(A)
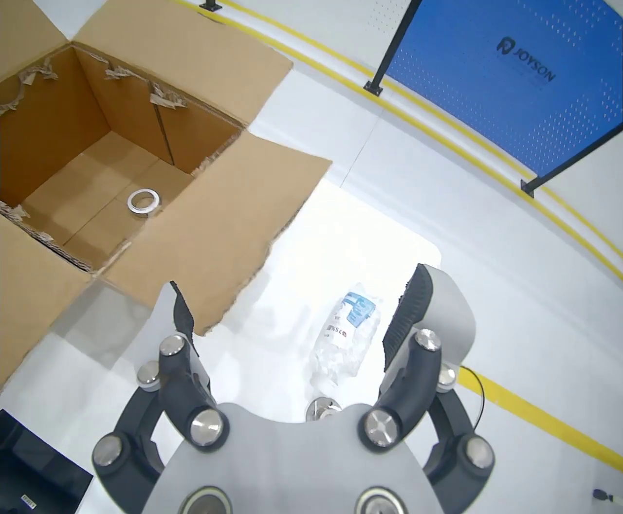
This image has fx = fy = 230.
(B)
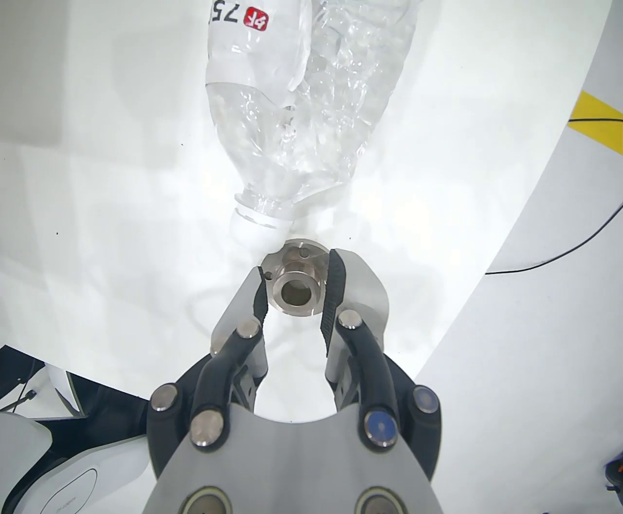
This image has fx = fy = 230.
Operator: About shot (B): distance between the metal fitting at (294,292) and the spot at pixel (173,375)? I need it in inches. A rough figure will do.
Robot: 7
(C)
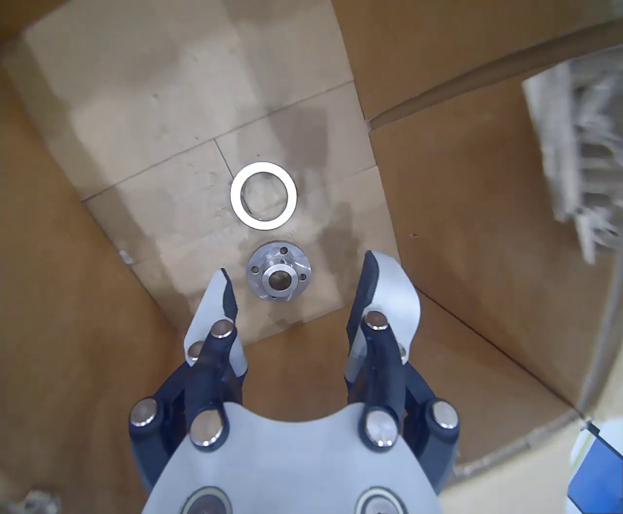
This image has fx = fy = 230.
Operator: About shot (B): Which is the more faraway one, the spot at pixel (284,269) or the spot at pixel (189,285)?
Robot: spot at pixel (189,285)
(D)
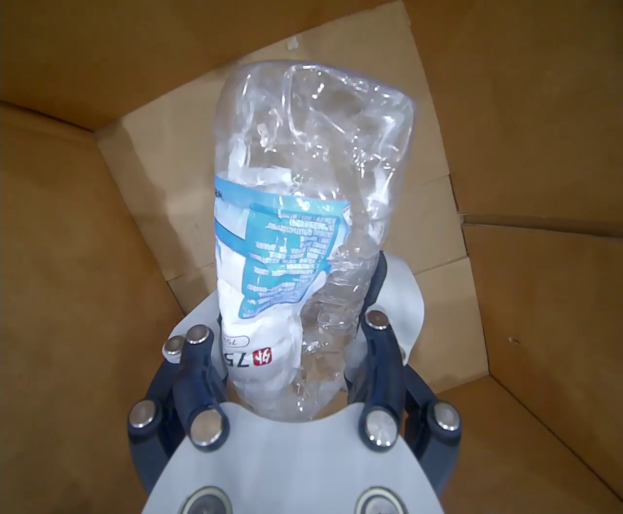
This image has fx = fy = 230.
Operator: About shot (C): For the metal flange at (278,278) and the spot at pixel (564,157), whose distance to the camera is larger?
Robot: metal flange at (278,278)
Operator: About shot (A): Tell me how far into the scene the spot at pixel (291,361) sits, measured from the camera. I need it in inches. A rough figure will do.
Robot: 14
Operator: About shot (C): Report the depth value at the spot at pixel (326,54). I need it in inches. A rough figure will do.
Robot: 6
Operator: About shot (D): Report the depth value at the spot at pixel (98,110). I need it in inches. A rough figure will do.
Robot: 5
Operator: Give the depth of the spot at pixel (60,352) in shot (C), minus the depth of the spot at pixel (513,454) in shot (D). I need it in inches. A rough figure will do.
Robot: -1
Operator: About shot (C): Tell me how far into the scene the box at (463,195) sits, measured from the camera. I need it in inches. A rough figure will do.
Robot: 5
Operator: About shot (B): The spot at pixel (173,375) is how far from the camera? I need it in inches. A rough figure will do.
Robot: 9
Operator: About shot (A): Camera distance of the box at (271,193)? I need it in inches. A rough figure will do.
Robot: 10
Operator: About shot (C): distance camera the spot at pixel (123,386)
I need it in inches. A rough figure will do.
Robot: 6
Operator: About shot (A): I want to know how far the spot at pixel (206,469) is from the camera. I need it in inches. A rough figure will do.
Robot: 2
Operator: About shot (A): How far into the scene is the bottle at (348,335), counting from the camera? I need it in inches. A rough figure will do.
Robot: 13
